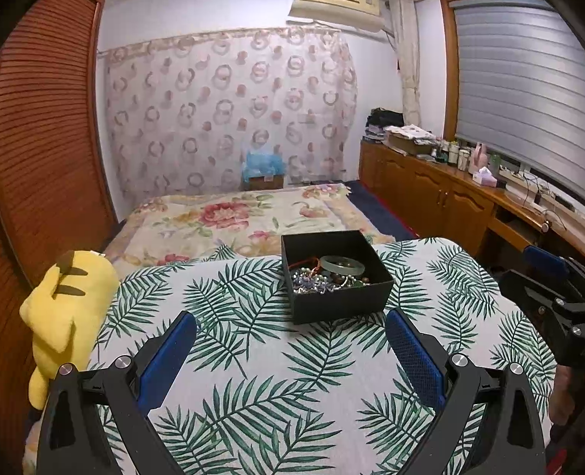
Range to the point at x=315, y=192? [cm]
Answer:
Approximately 144.0 cm
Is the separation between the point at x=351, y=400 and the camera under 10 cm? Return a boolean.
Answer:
False
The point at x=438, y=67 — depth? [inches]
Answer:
Approximately 53.7 in
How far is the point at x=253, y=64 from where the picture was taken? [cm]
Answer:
Approximately 161.4 cm
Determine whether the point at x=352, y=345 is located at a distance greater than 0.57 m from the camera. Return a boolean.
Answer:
False
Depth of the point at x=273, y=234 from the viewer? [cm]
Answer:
Approximately 102.1 cm
